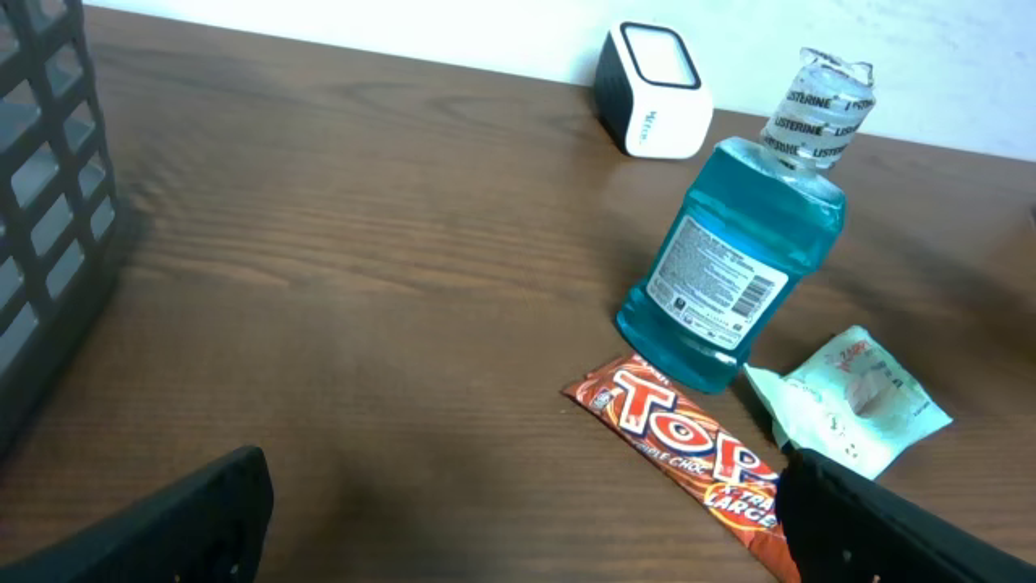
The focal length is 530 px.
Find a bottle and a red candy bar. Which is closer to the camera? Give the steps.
Bottle: at (761, 219), depth: about 23.8 cm
Red candy bar: at (624, 394), depth: about 27.3 cm
Depths: 23.8 < 27.3
Closer to the camera: bottle
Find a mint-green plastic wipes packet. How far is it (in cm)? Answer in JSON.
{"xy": [853, 410], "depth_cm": 28.9}
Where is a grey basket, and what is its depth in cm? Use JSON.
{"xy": [59, 209], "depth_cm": 20.2}
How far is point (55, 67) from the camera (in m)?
0.186
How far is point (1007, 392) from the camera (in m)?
0.374
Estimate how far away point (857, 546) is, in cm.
7.0
